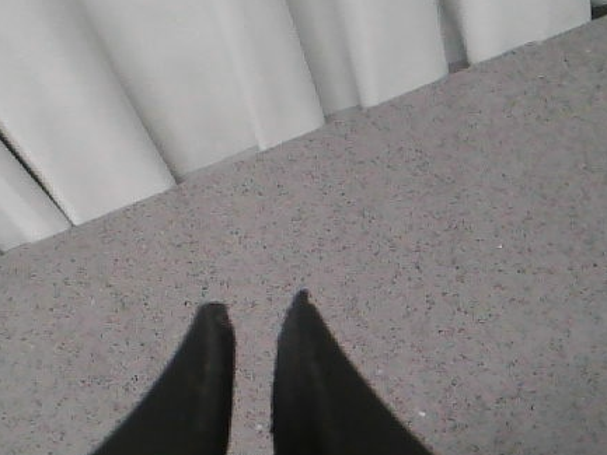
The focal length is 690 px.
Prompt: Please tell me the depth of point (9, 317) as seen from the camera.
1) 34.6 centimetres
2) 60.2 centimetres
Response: 2) 60.2 centimetres

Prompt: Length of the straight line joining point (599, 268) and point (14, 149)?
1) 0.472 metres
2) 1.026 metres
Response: 1) 0.472 metres

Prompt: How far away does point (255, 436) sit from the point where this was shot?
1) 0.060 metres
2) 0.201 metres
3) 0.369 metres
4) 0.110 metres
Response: 4) 0.110 metres

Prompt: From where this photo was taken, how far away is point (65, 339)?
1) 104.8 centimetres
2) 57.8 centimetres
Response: 2) 57.8 centimetres

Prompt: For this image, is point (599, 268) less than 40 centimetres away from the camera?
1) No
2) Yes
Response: 1) No

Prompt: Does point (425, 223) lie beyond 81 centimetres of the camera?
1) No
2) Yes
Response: 1) No

